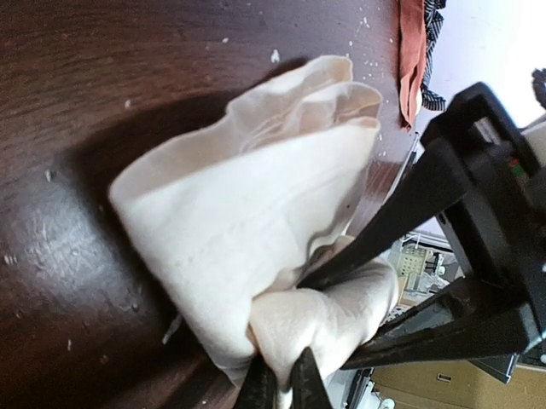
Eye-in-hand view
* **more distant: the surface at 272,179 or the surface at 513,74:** the surface at 513,74
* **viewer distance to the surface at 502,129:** 71 mm
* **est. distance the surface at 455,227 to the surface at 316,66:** 87 mm
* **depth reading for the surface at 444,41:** 521 mm
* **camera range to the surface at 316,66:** 97 mm
